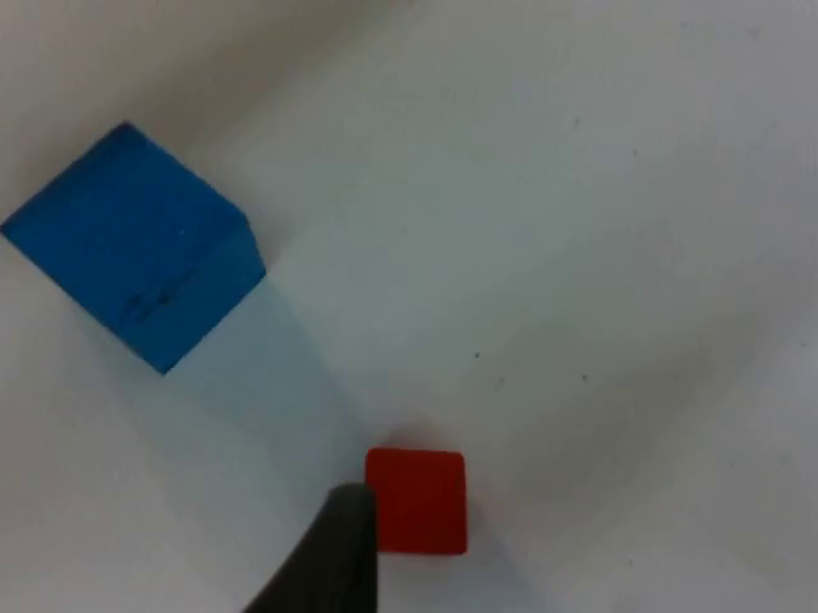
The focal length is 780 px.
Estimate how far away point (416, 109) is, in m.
0.286
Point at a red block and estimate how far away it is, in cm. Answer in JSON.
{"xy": [417, 502], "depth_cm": 21.0}
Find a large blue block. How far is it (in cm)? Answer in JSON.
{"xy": [134, 242], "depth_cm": 20.5}
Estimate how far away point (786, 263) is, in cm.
27.7
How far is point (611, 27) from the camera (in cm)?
30.4
